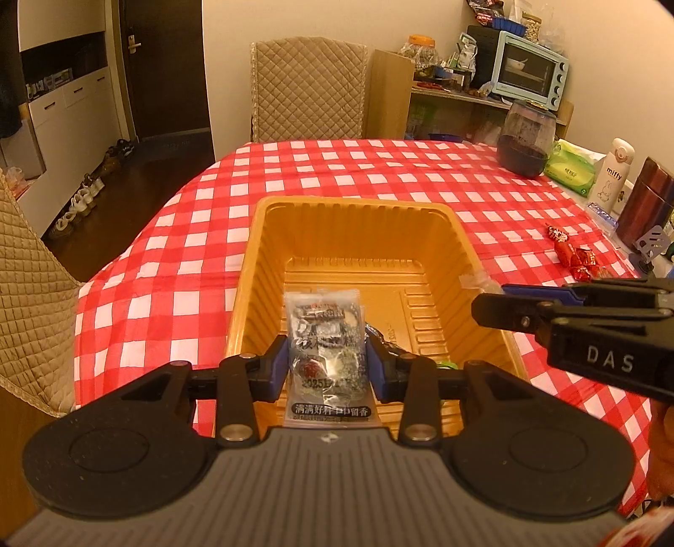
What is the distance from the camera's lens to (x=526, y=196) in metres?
0.52

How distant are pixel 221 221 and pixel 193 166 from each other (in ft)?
6.73

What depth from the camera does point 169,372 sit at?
8.7 cm

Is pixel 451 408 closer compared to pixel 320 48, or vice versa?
pixel 451 408

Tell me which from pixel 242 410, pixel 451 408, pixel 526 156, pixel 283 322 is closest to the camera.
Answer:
pixel 242 410

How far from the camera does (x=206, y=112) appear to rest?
2.54m

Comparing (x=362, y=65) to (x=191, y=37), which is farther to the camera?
(x=191, y=37)

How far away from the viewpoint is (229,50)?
1051mm

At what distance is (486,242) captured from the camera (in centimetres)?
39.7

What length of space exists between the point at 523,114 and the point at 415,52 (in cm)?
75.0

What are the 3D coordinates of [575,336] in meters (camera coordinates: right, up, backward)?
(0.092, -0.026, -0.088)

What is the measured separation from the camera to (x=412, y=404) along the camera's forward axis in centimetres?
7.2

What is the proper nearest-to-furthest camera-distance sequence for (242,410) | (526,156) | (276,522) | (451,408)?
(276,522) < (242,410) < (451,408) < (526,156)

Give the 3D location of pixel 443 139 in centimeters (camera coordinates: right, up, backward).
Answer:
(55.8, 60.9, -136.2)

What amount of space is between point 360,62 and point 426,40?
0.33m

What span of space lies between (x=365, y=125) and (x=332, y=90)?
0.37 meters

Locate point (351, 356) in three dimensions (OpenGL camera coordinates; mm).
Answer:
(11, -42, -141)

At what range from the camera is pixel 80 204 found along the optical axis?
1617mm

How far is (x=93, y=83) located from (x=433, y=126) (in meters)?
2.61

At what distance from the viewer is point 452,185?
51.0 centimetres

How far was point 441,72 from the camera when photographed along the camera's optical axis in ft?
3.42

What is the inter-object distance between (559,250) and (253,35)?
1317 millimetres

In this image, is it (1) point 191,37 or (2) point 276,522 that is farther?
(1) point 191,37
